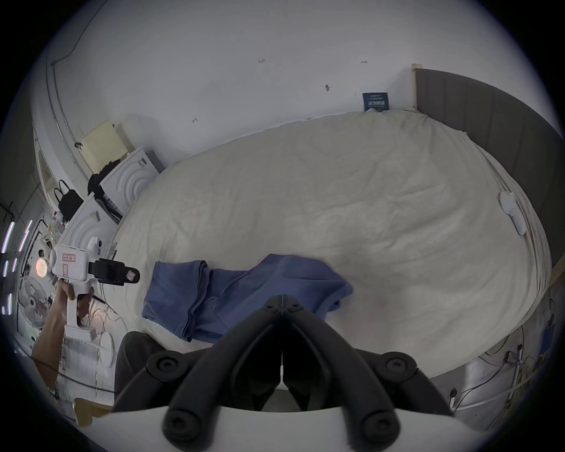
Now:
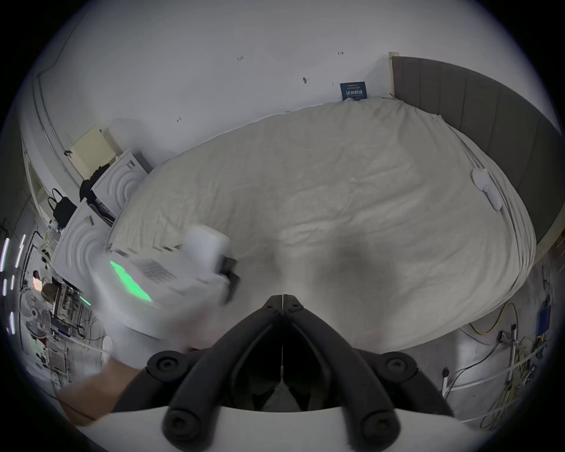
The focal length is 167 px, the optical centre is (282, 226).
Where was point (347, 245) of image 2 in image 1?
[389, 274]
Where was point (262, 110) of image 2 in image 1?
[282, 116]
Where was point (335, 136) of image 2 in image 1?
[365, 148]
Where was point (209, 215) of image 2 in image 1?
[227, 226]
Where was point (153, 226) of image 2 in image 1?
[161, 231]
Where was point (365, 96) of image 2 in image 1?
[387, 107]
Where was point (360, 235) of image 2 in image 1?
[402, 262]
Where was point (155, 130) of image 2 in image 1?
[170, 129]
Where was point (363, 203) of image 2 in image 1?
[403, 225]
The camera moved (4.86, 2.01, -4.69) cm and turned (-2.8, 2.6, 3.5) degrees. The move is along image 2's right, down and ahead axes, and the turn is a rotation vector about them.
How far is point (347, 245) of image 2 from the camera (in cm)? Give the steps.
Same point in image 1: (389, 274)
Lens distortion: too large to triangulate
Depth ~ 28.4 cm
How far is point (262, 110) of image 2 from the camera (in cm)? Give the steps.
Same point in image 1: (282, 116)
Lens distortion: too large to triangulate
Depth ~ 97.8 cm
